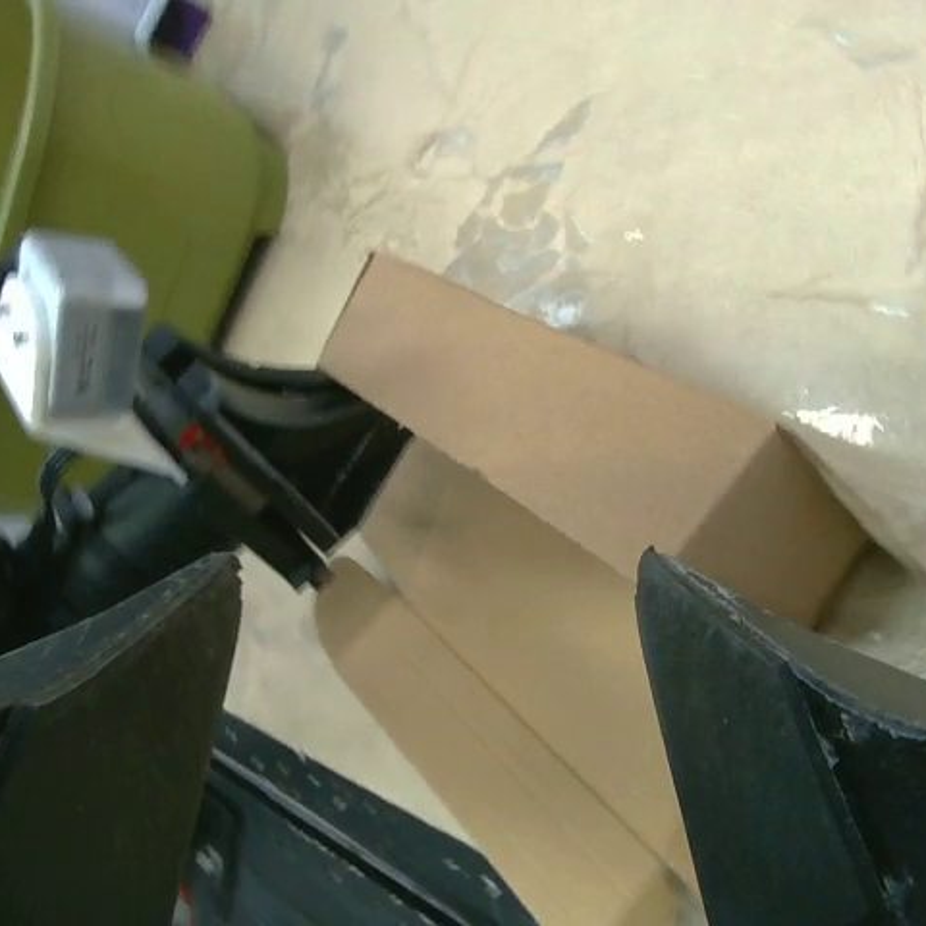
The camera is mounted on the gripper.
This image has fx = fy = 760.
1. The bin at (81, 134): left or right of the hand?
left
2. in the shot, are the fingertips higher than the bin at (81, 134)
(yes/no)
no
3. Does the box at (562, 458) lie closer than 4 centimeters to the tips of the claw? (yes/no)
no
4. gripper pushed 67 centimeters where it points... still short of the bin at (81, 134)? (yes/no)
no
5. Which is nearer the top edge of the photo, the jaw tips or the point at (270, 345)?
the point at (270, 345)
